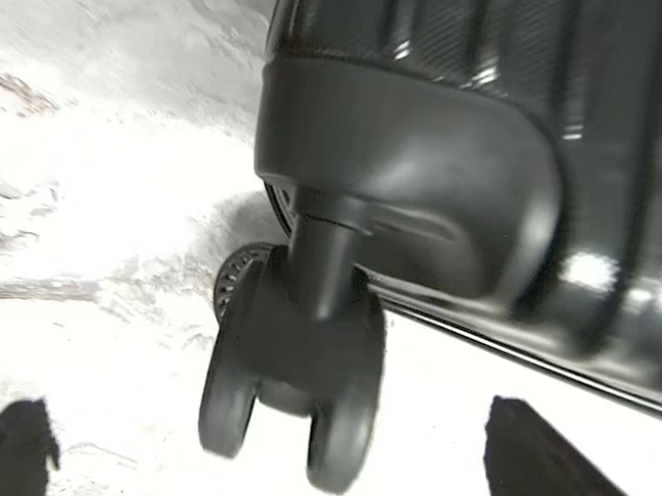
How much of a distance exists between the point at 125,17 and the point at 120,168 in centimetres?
9.5

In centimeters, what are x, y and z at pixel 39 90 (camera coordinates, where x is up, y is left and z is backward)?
(9.6, 19.1, -32.6)

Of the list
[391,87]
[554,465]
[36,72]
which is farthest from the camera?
[36,72]

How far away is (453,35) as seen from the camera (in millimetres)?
117

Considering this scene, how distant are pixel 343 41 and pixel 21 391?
12.01 inches

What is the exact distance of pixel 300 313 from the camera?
137 mm

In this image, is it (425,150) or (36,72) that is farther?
(36,72)

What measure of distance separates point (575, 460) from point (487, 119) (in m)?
0.062

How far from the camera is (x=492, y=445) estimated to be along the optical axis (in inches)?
4.07

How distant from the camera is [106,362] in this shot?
32.8 centimetres

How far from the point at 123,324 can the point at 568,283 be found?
273mm

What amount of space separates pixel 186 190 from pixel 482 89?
0.246 meters

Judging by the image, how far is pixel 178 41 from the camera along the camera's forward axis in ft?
1.083

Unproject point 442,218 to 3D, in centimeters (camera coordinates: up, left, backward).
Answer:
(0.7, -2.4, -12.2)

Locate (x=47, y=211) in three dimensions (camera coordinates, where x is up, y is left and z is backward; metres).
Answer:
(0.022, 0.179, -0.327)

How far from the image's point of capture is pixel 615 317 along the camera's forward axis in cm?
12.2

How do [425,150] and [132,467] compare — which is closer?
[425,150]

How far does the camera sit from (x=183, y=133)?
0.330 metres

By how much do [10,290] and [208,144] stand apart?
0.481 feet

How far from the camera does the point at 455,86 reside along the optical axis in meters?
0.117

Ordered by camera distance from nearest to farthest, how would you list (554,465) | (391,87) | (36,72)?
(554,465) → (391,87) → (36,72)

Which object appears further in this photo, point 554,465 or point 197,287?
point 197,287

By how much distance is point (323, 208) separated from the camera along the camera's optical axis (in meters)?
0.125
